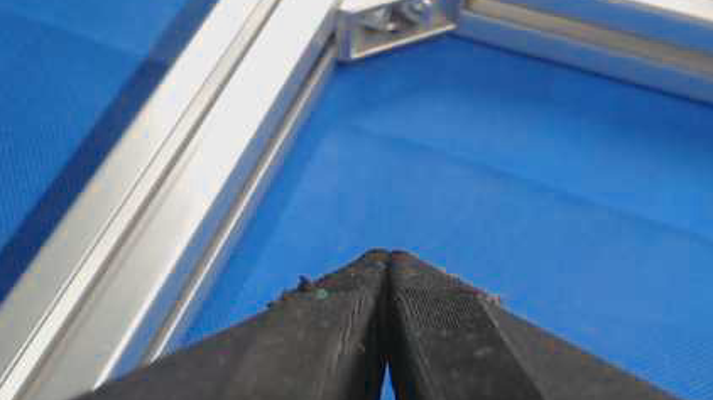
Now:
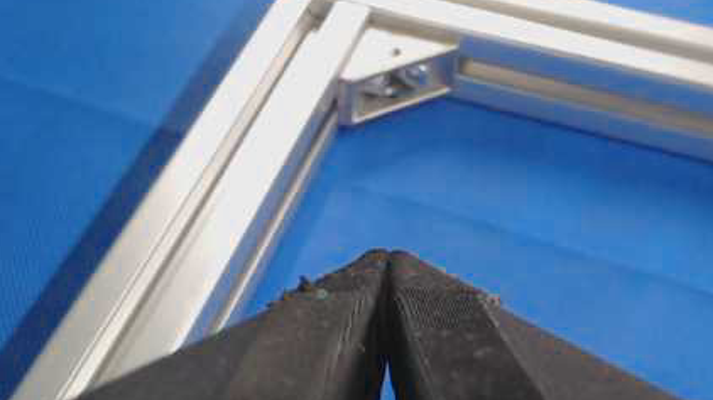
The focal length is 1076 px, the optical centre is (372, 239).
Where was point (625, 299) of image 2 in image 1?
[634, 249]
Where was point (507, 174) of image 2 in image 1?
[512, 116]
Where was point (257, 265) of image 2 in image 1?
[247, 204]
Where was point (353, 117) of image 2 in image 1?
[352, 52]
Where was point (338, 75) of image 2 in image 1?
[337, 7]
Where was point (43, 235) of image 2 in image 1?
[20, 167]
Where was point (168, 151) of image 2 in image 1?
[155, 82]
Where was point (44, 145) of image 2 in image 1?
[24, 74]
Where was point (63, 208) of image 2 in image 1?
[42, 140]
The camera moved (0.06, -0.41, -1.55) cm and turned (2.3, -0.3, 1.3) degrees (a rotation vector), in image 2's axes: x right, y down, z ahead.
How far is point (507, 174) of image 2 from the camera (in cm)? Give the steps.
Same point in image 1: (512, 116)
Lens distortion: small
With the camera's turn undone = (512, 116) rotated by (-2.3, 0.3, -1.3) degrees = (515, 156)
Disparity in y = 156 - 174 = -18 px
Pixels from centre = 156 - 239 = -83 px
Depth = (focal length * move down - pixels from centre * move ahead) / disparity = (1076 * (-0.41) - (-83) * (-1.55)) / (-18) = (-441.16 - 128.65) / (-18) = -569.81 / (-18) = 31.7 cm
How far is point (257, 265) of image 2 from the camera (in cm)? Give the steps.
Same point in image 1: (247, 204)
Lens distortion: small
With the camera's turn undone = (247, 204) rotated by (-2.3, 0.3, -1.3) degrees = (252, 250)
Disparity in y = 250 - 265 = -15 px
Pixels from centre = 250 - 239 = 11 px
Depth = (focal length * move down - pixels from centre * move ahead) / disparity = (1076 * (-0.41) - 11 * (-1.55)) / (-15) = (-441.16 - (-17.05)) / (-15) = -424.11 / (-15) = 28.3 cm
